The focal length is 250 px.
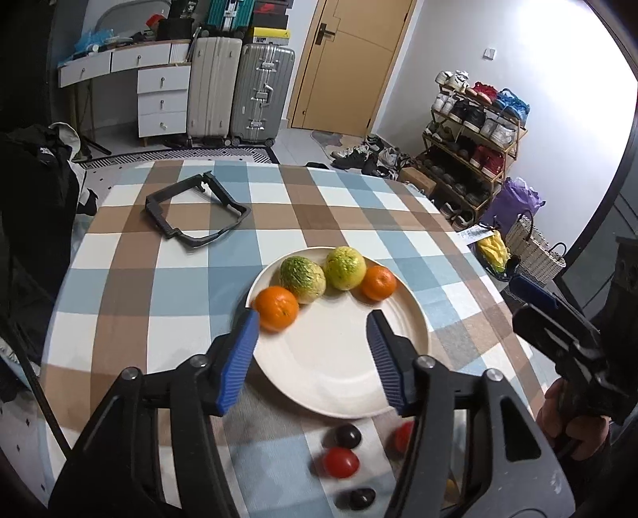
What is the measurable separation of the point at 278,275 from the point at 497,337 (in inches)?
14.02

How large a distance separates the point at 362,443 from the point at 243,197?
14.61 inches

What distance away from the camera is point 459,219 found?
1416mm

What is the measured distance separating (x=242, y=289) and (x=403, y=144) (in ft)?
7.695

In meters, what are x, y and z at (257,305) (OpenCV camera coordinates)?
(-0.049, 0.050, 0.209)

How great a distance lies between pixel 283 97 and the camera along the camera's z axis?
55.47 inches

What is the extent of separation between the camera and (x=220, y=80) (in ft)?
3.851

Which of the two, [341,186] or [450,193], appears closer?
[341,186]

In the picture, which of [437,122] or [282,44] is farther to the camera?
[437,122]

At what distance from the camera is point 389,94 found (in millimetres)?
2119

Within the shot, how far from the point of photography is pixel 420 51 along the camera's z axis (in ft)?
5.282

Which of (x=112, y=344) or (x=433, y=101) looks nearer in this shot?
(x=112, y=344)

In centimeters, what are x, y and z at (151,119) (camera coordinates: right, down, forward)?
(-104.6, -84.2, 117.1)

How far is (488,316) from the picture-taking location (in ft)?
1.055

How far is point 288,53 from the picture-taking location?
46.41 inches

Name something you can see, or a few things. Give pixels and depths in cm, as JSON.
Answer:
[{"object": "plate", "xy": [339, 370], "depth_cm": 21.4}]

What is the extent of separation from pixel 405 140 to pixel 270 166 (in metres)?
2.076

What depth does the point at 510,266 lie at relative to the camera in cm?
75.4
